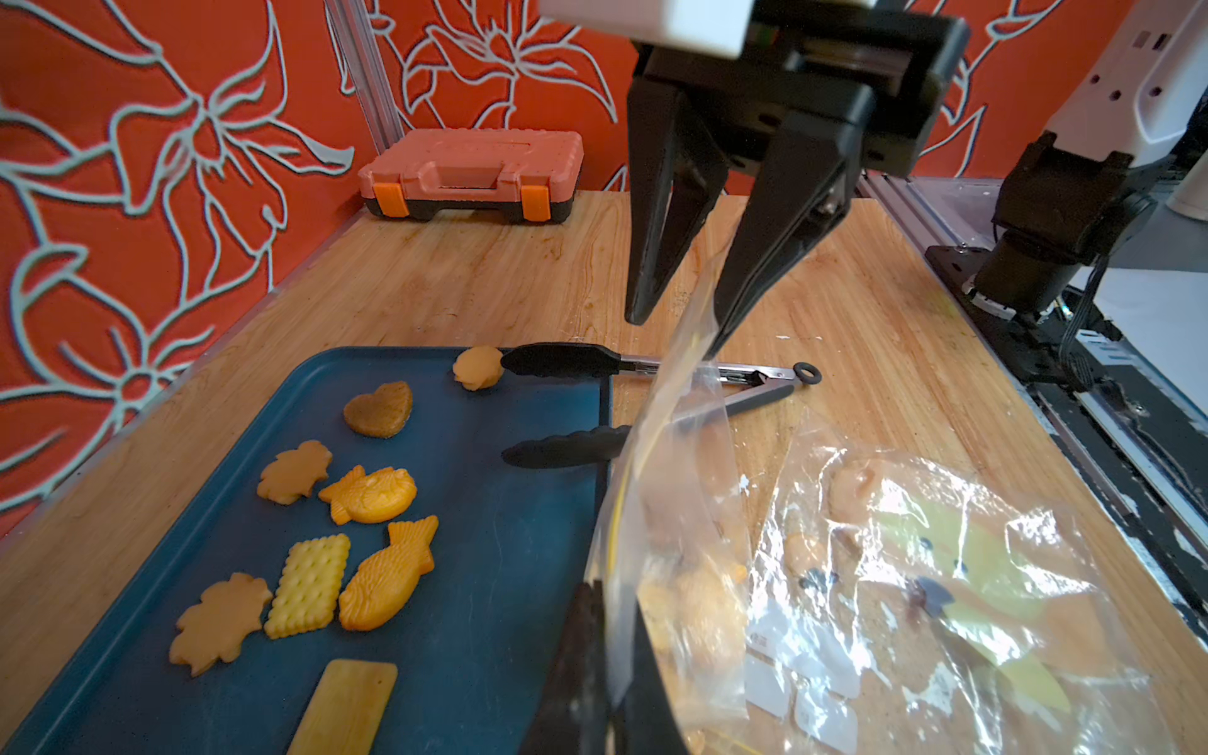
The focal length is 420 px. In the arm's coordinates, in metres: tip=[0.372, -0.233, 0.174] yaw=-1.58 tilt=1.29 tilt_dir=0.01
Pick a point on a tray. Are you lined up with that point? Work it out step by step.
Tray: at (510, 557)
Going straight down, the gripper lands at: (628, 730)
Error right in the image ≈ -0.069 m
Error up in the image ≈ 0.076 m
Image right, in the arm's axes = (cos(yaw), sin(yaw)) = (cos(-1.58), sin(-1.58)) = (-0.009, -1.000)
Image up, in the arm's axes = (-sin(yaw), cos(yaw)) = (1.000, -0.009)
Move = error right * image right + error up * image up = -0.069 * (-0.009, -1.000) + 0.076 * (1.000, -0.009) = (0.077, 0.068) m
New position = tip + move = (0.372, -0.233) + (0.077, 0.068) = (0.449, -0.165) m
Length of the move = sqrt(0.077^2 + 0.068^2) = 0.103 m
Lined up (within 0.02 m)? 0.103 >= 0.02, so no
